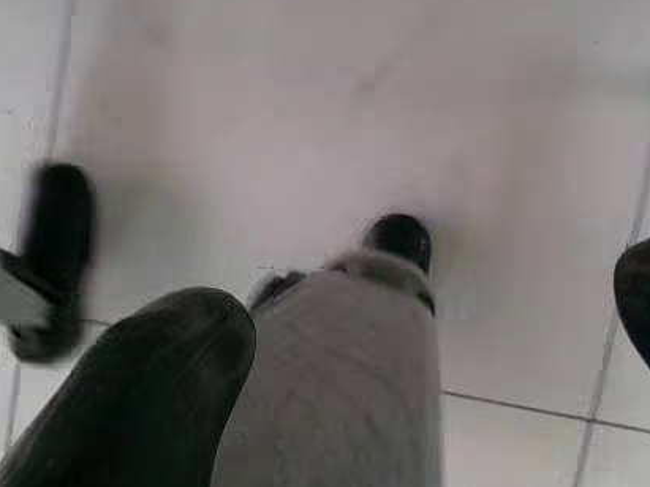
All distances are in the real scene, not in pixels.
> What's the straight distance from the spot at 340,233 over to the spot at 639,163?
28 cm
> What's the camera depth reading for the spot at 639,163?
It's roughly 56 cm from the lens.
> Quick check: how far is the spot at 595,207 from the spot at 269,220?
About 30 cm apart.
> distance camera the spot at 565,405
Its depth is about 57 cm.
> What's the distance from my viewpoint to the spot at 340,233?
The spot at 340,233 sits about 60 cm away.
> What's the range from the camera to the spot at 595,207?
Somewhere near 57 cm.
